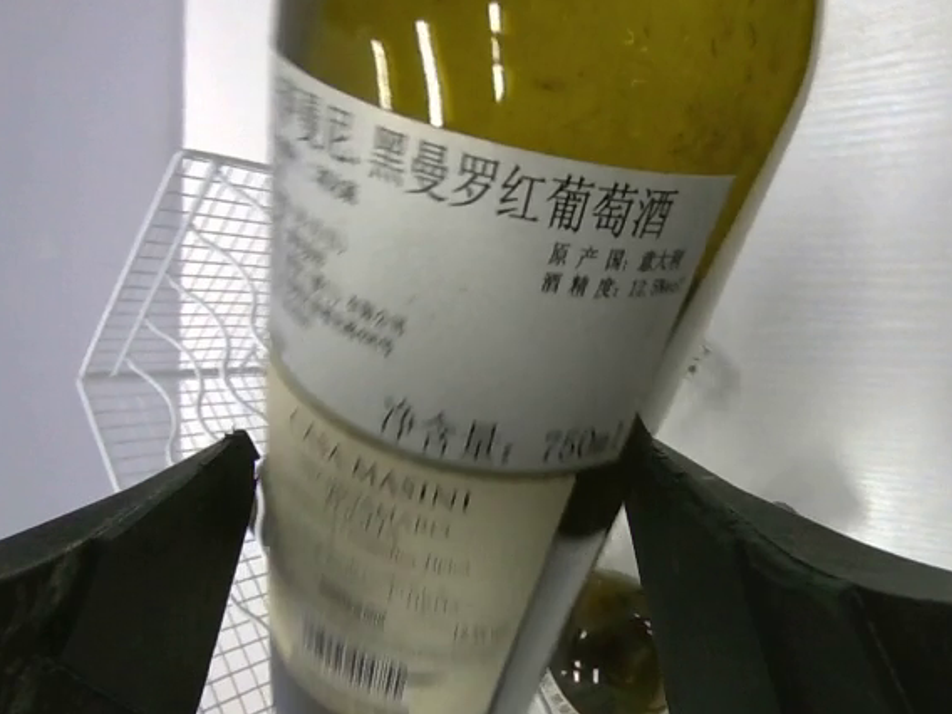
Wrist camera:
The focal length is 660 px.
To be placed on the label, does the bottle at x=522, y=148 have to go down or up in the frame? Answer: down
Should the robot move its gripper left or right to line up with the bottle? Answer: right
